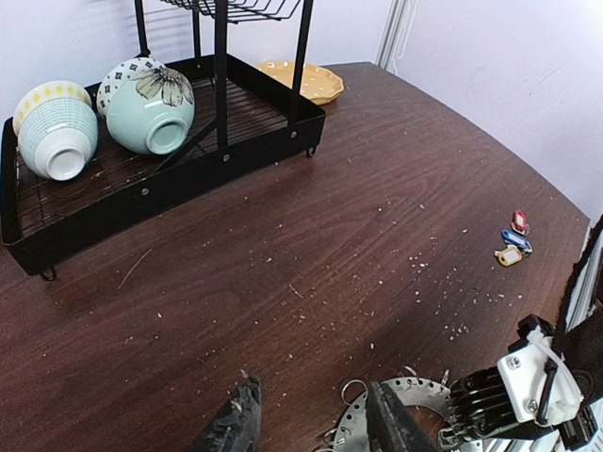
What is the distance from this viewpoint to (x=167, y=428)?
198 millimetres

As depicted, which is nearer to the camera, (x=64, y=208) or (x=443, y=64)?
(x=64, y=208)

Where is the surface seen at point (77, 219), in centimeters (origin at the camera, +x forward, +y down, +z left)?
(23.6, -1.4, 21.3)

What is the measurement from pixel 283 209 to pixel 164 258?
0.477 ft

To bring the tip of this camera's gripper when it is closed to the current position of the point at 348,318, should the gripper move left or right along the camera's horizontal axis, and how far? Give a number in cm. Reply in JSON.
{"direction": "right", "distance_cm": 3.4}

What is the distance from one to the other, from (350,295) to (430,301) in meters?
0.089

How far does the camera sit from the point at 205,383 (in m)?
0.229

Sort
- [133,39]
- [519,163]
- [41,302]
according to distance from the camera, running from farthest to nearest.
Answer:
1. [519,163]
2. [133,39]
3. [41,302]

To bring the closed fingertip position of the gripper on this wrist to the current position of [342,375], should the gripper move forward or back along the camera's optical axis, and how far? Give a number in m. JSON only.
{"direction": "forward", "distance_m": 0.159}

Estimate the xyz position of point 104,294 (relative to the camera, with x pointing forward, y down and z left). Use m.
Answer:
(0.259, 0.057, 0.200)

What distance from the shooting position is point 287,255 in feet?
1.071

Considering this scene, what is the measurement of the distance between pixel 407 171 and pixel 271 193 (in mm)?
215

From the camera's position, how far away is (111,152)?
37.6 centimetres

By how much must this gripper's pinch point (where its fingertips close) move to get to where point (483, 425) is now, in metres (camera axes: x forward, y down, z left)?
(0.024, 0.038, -0.082)

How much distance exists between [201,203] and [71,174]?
17.3cm

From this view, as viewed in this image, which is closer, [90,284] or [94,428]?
[94,428]

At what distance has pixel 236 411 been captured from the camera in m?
0.072

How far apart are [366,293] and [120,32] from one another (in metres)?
0.538

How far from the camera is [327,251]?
33.7 centimetres

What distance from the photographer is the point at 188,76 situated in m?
0.490

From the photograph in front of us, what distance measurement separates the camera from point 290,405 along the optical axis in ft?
0.754

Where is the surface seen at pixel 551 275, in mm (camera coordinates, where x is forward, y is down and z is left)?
(371, 59, -353)

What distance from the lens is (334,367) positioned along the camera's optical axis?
0.256 metres

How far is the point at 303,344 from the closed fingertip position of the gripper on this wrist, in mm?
179

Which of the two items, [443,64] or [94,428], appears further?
[443,64]

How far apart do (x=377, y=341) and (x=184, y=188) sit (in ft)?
0.817

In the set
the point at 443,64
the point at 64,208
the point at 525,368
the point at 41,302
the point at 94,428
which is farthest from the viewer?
the point at 443,64
